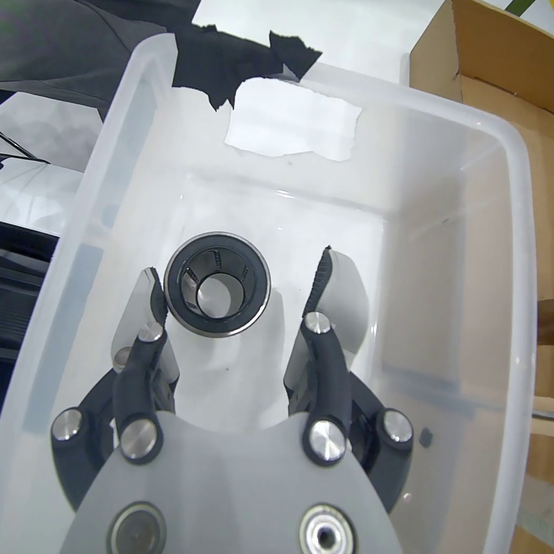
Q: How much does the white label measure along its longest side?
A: around 7.1 cm
